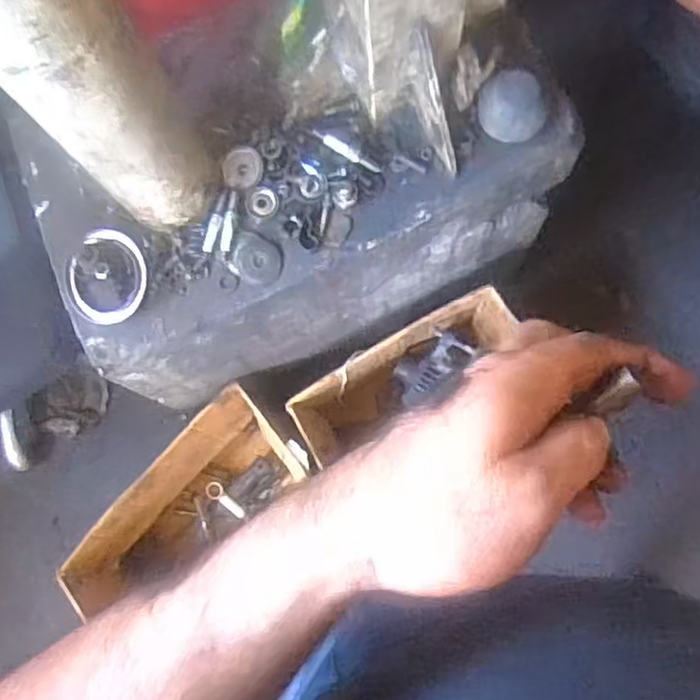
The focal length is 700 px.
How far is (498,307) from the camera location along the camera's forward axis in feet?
3.53

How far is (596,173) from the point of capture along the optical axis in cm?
133.2

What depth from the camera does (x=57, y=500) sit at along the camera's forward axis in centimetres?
147.7

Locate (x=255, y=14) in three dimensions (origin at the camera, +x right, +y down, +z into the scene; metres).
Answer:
(-0.115, -0.399, 0.869)

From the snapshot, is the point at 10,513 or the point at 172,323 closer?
the point at 172,323

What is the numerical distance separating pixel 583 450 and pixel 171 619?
15.1cm

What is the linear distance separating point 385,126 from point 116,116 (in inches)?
12.36

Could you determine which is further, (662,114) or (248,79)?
(662,114)

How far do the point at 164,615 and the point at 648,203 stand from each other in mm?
1316

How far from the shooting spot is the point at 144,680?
0.23 metres

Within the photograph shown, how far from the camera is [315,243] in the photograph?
30.77 inches

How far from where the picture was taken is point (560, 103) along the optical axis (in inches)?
30.45

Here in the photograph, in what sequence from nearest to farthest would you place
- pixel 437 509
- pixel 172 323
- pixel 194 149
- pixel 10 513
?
1. pixel 437 509
2. pixel 194 149
3. pixel 172 323
4. pixel 10 513

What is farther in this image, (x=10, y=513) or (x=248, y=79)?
(x=10, y=513)

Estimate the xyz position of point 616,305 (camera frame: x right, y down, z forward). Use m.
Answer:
(0.496, -0.079, 1.348)

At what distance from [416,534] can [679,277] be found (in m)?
1.28

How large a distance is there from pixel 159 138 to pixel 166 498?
70.6cm

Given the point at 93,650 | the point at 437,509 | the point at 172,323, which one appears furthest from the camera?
the point at 172,323

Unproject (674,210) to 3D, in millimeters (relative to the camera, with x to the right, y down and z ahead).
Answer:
(590, -251, 1341)

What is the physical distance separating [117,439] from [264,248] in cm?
86.1

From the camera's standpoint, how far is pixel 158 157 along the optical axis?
649mm

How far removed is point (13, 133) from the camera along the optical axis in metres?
0.85

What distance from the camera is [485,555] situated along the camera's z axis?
21.0 cm
